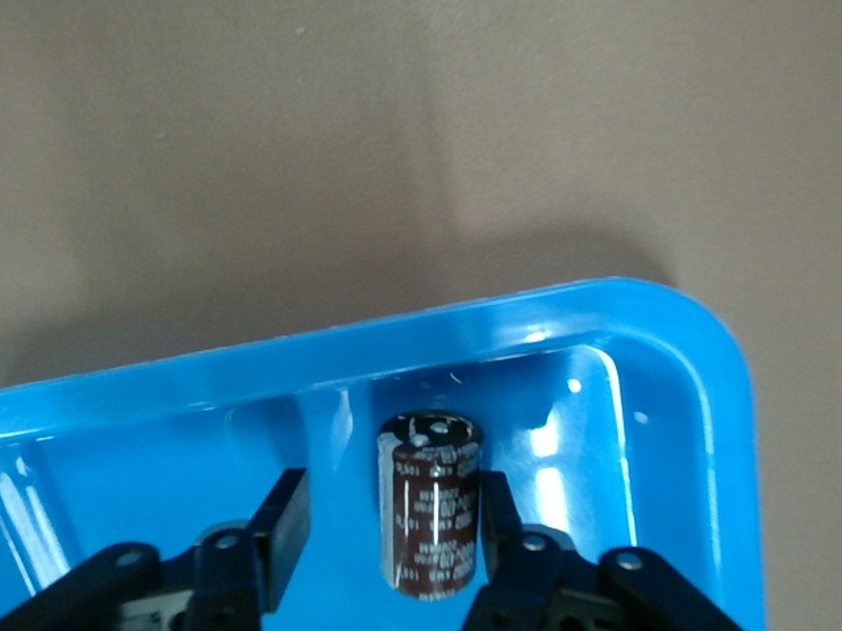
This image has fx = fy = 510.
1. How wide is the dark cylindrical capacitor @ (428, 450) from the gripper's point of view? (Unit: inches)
1.1in
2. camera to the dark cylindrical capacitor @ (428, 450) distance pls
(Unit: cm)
13.5cm
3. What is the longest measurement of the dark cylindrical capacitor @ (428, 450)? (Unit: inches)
2.0in
